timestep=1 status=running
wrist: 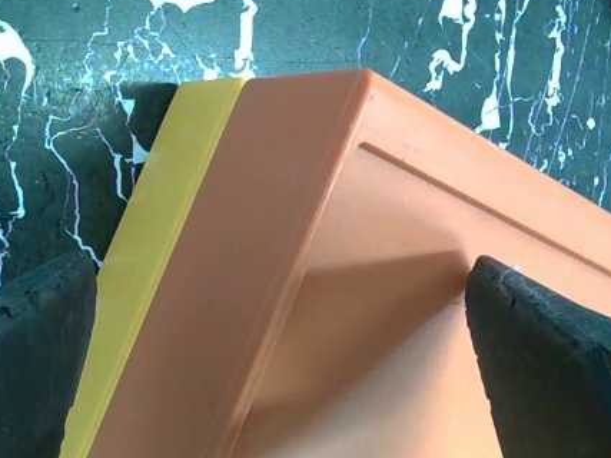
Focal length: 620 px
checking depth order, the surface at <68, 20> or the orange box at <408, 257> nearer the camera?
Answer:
Weighing the surface at <68, 20> against the orange box at <408, 257> for camera distance, the nearer is the orange box at <408, 257>.
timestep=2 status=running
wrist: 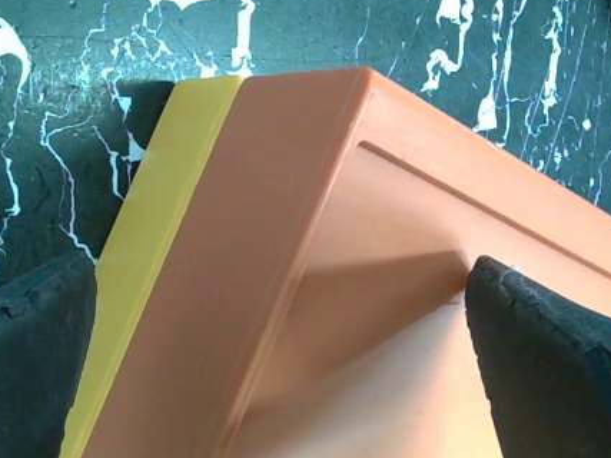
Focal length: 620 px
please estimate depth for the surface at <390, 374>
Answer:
The distance from the camera to the surface at <390, 374> comes out to 14.3 cm.
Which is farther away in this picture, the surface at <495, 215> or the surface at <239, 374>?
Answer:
Of the pair the surface at <495, 215> and the surface at <239, 374>, the one farther out is the surface at <495, 215>.
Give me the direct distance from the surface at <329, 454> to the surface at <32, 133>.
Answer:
The surface at <329, 454> and the surface at <32, 133> are 16.8 cm apart.
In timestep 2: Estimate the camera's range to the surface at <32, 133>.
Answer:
The camera sees the surface at <32, 133> at a depth of 23.2 cm.
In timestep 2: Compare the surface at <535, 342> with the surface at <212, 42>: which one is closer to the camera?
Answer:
Measured from the camera, the closer of the surface at <535, 342> and the surface at <212, 42> is the surface at <535, 342>.
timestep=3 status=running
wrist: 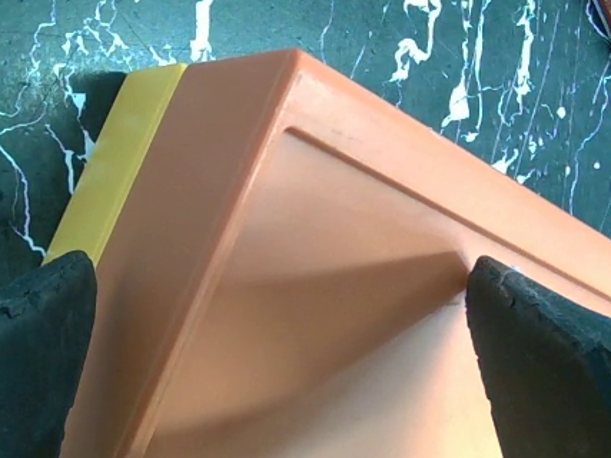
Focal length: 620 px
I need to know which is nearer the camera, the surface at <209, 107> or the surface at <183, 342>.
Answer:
Between the surface at <209, 107> and the surface at <183, 342>, the one that comes first in depth is the surface at <183, 342>.
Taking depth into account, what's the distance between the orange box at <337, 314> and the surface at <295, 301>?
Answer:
The straight-line distance between the orange box at <337, 314> and the surface at <295, 301> is 1.1 cm.
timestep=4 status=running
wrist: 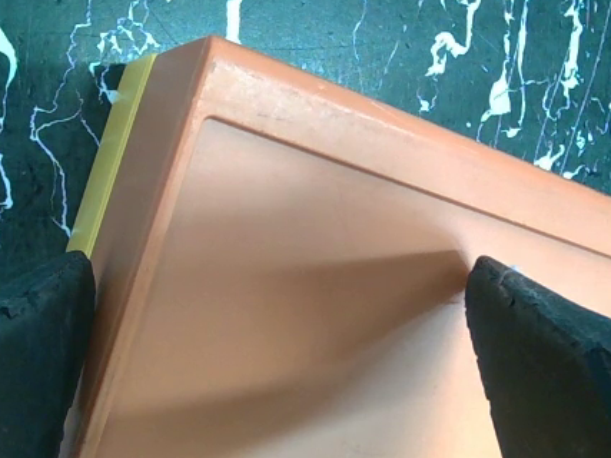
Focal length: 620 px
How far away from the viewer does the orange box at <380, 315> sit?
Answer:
The range from the camera to the orange box at <380, 315> is 14.5 cm.
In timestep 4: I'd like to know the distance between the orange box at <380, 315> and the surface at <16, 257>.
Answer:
Going straight from the orange box at <380, 315> to the surface at <16, 257> covers 16.9 cm.
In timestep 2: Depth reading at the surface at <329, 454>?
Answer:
The camera is separated from the surface at <329, 454> by 13.9 cm.
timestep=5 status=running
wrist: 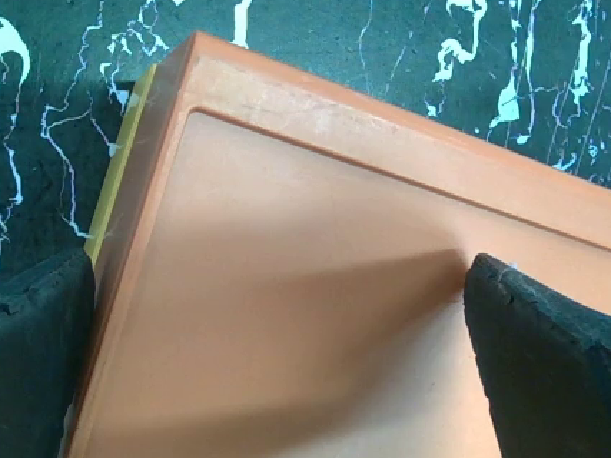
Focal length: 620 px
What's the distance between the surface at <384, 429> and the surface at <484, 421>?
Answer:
Straight-line distance, the surface at <384, 429> to the surface at <484, 421>: 2.9 cm.
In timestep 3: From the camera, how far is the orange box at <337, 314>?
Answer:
Looking through the camera, the orange box at <337, 314> is about 14.4 cm away.
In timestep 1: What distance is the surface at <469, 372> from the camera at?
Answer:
The distance between the lens and the surface at <469, 372> is 15.1 cm.
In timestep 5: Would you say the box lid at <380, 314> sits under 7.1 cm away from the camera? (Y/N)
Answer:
N
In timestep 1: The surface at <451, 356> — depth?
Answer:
The camera depth at the surface at <451, 356> is 14.7 cm.
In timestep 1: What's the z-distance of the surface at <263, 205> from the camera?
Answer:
In camera coordinates, the surface at <263, 205> has a depth of 13.8 cm.
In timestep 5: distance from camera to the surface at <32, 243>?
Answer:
Seen from the camera, the surface at <32, 243> lies at a depth of 25.2 cm.
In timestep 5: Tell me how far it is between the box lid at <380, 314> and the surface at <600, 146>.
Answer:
The real-world distance between the box lid at <380, 314> and the surface at <600, 146> is approximately 25.3 cm.
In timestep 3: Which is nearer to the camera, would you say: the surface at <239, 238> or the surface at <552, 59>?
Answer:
Checking the surface at <239, 238> against the surface at <552, 59>, the one with less depth is the surface at <239, 238>.
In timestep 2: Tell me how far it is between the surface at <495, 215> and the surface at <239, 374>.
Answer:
The surface at <495, 215> and the surface at <239, 374> sit about 6.8 cm from each other.
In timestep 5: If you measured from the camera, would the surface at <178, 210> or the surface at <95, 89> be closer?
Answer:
In the comparison between the surface at <178, 210> and the surface at <95, 89>, the closer to the camera is the surface at <178, 210>.
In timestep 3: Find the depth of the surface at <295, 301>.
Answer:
The distance from the camera to the surface at <295, 301> comes out to 13.9 cm.
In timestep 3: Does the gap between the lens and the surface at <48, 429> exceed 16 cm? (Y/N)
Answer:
N
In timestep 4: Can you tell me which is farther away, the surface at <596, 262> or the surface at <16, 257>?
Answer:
From the camera's viewpoint, the farther of the surface at <596, 262> and the surface at <16, 257> is the surface at <16, 257>.
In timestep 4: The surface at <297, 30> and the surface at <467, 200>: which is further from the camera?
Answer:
Comparing how far the surface at <297, 30> and the surface at <467, 200> are from the camera, the farther is the surface at <297, 30>.
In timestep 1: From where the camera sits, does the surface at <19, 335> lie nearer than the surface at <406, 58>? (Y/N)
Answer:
Y
